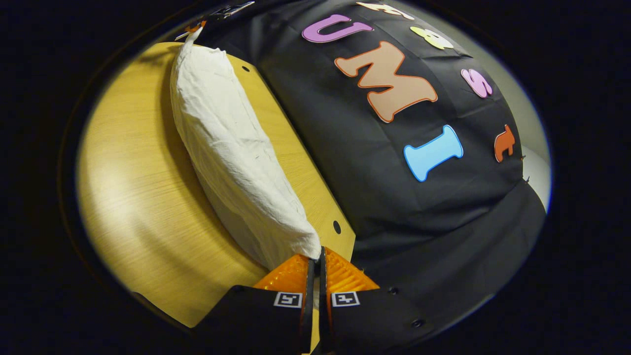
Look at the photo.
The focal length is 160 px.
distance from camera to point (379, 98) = 51 centimeters
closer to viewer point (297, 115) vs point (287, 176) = point (287, 176)
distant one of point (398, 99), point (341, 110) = point (341, 110)
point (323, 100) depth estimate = 60 centimeters
